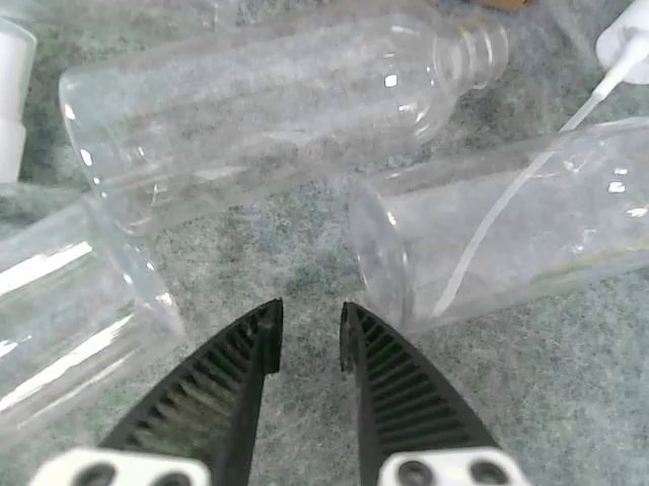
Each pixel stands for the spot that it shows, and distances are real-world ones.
distance from the spot at pixel x=346, y=102 to the spot at pixel x=328, y=348: 7.6 cm
distance from the spot at pixel x=503, y=349 to the spot at pixel x=441, y=136: 7.0 cm
distance from the spot at pixel x=627, y=91 to the spot at pixel x=86, y=82: 17.4 cm
the spot at pixel x=86, y=82 distance from viewpoint: 13.8 cm
the spot at pixel x=627, y=91 depth (from camera): 15.4 cm
the spot at pixel x=346, y=102 camera range: 14.3 cm
the spot at pixel x=328, y=348 depth value: 13.7 cm
